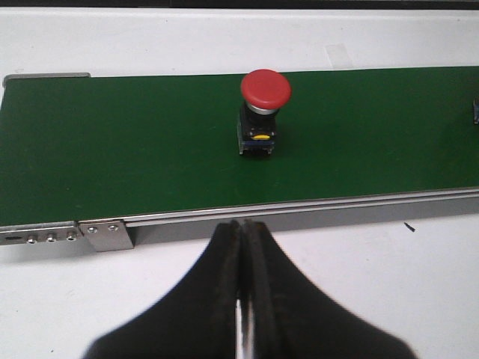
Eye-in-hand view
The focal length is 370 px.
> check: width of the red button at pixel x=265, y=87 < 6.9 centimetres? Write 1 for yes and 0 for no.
1
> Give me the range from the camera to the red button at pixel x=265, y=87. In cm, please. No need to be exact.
about 27 centimetres
